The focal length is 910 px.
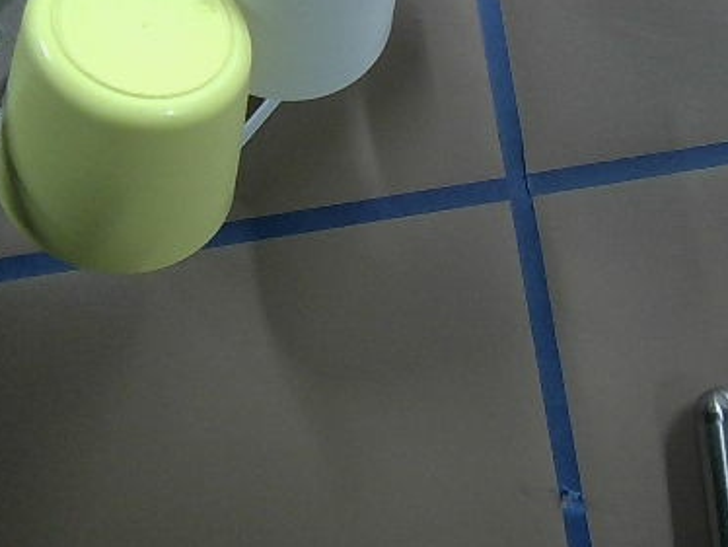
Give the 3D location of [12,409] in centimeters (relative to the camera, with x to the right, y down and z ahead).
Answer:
(-14.4, 5.6, 39.2)

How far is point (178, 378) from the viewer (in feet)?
1.272

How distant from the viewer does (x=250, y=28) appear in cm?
26.3

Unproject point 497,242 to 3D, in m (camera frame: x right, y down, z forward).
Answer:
(0.056, -0.013, 0.380)

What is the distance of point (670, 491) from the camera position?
1.225 ft

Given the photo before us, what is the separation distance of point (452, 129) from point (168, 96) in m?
0.172

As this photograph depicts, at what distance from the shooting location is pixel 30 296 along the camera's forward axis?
39.2 cm

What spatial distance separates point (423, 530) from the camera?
1.247ft

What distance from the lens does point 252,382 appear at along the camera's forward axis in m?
0.386

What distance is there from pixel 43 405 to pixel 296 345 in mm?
107

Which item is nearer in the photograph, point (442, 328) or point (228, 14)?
point (228, 14)

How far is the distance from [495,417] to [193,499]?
0.425ft

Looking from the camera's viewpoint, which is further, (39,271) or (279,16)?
(39,271)

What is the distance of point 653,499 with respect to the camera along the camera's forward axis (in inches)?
14.71

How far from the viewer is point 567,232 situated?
378mm

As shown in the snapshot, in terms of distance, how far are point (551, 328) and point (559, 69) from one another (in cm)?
11.1

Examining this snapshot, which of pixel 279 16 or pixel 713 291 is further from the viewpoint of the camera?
pixel 713 291

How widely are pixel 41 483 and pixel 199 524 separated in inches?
2.64

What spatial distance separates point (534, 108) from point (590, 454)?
0.149 meters

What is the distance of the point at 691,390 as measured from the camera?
37.3 cm

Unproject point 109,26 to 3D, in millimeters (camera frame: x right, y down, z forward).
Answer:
(-64, -63, 236)
